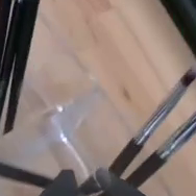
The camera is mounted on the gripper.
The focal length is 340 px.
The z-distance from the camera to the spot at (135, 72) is 10.0 inches.
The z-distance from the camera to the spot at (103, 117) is 9.3 inches.
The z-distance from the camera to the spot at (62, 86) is 9.3 inches.
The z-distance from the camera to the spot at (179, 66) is 10.4 inches.
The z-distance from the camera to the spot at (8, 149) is 8.4 inches.
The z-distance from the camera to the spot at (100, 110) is 9.4 inches.
